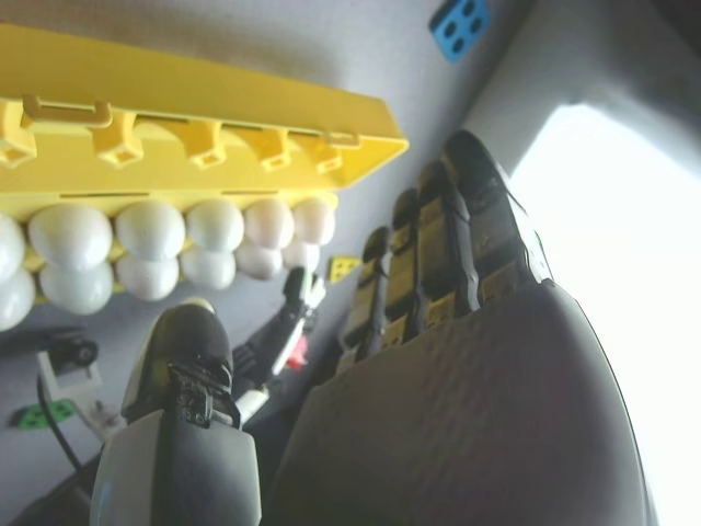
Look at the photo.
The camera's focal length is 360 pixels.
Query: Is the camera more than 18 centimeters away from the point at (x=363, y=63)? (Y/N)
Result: Y
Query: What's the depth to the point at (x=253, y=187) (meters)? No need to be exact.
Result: 0.27
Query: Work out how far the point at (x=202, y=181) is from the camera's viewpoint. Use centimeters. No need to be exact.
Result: 25
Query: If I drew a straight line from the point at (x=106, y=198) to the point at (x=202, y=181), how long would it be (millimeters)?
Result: 57
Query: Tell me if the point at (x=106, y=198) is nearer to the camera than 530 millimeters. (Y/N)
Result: Y
